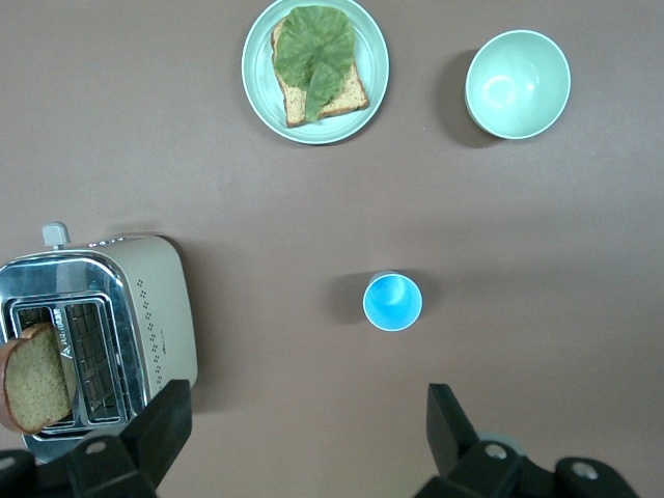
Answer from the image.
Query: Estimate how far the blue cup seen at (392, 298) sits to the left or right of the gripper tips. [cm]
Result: right: 9.5
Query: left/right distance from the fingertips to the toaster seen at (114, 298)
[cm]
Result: left: 22.9
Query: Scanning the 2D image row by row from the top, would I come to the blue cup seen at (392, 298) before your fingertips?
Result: yes
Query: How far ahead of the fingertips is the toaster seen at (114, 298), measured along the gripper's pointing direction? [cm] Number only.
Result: 26.8
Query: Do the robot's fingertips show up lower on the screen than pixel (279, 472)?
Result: no
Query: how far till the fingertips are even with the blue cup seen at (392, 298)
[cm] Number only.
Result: 43.6
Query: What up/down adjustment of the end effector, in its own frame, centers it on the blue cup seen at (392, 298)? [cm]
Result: down: 4.3
